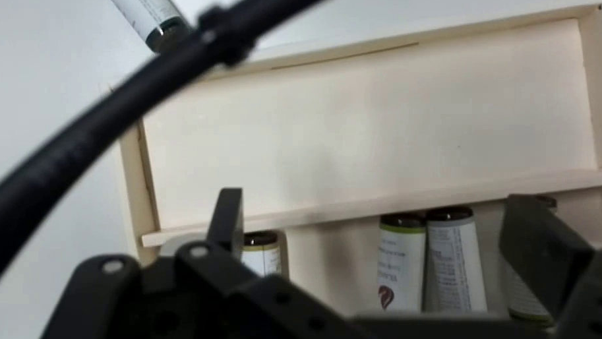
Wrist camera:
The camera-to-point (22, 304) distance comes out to 29 centimeters.
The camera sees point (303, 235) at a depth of 27 centimeters.
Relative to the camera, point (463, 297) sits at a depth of 25 centimeters.
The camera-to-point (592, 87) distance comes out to 25 centimeters.
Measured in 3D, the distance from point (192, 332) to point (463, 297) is 17 centimeters.
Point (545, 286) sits 14 centimeters from the camera.
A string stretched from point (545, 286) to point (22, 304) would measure 28 centimeters.
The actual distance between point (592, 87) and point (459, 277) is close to 12 centimeters.
